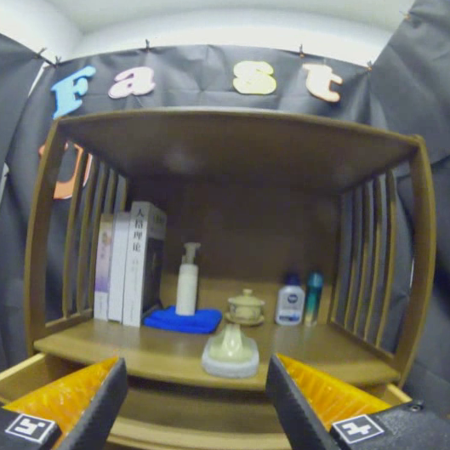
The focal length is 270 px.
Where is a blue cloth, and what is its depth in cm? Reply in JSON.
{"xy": [200, 324], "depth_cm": 50.6}
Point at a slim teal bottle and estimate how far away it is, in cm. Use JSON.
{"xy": [314, 290], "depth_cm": 60.2}
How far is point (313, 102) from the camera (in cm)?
105.8
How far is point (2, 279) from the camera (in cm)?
93.9
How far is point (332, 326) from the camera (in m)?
0.570
